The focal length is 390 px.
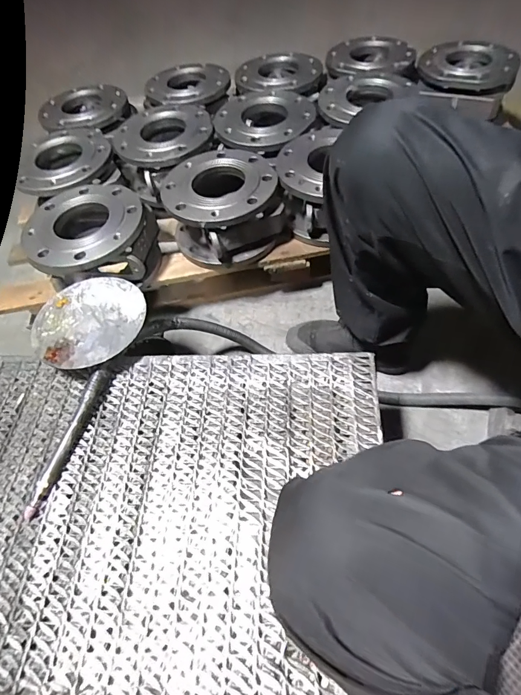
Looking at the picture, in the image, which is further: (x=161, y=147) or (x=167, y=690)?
(x=161, y=147)

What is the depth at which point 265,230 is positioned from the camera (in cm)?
72.4

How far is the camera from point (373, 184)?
38.4cm

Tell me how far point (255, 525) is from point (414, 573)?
248 millimetres

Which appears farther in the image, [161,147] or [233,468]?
[161,147]

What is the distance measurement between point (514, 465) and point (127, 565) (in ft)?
1.301

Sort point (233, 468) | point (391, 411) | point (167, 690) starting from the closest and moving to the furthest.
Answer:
point (167, 690), point (233, 468), point (391, 411)

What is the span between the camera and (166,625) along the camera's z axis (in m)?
0.395

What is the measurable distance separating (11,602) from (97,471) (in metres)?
0.153

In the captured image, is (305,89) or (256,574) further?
(305,89)

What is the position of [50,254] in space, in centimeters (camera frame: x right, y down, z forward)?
(-34.7, -15.4, 63.8)

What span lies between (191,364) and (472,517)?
1.319ft

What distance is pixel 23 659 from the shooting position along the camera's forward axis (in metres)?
0.388

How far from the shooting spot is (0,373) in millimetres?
580

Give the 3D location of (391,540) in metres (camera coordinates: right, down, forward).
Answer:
(0.077, 0.114, 0.228)

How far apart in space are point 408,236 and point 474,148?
94 millimetres

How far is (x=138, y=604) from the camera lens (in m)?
0.409

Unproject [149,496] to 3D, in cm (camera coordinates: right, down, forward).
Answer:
(-13.4, 18.0, 46.7)

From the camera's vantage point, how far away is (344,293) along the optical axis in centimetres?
61.6

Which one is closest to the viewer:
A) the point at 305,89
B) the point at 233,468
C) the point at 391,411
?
the point at 233,468

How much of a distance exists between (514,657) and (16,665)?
1.462ft

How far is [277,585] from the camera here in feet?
0.805

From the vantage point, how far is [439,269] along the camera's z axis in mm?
423
